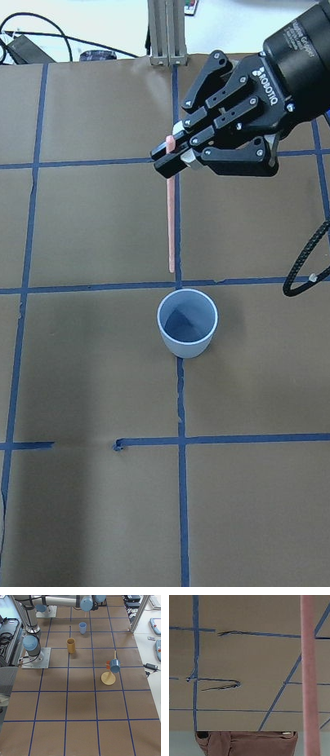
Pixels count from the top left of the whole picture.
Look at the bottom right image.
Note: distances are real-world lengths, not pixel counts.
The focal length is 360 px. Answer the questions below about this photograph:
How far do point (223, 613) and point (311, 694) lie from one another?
50.0 cm

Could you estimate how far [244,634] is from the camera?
0.738 metres

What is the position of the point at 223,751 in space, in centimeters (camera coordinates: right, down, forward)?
(-16.3, 47.3, 225.5)

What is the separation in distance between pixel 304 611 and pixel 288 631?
20.01 inches

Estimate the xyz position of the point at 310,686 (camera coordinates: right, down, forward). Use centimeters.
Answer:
(3.3, 0.6, 19.6)

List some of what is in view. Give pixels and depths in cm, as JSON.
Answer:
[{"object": "chopstick", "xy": [309, 700], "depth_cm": 19.2}]

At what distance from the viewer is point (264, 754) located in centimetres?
228.9

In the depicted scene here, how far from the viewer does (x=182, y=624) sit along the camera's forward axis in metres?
0.703

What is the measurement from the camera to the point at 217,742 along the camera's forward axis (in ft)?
7.414

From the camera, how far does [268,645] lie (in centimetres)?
78.2

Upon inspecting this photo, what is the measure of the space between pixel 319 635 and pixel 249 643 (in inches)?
5.82

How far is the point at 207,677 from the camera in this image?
3.034ft

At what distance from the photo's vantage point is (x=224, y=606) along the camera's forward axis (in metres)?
0.652

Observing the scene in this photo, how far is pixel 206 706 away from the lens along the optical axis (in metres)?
1.116

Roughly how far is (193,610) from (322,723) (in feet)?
2.649
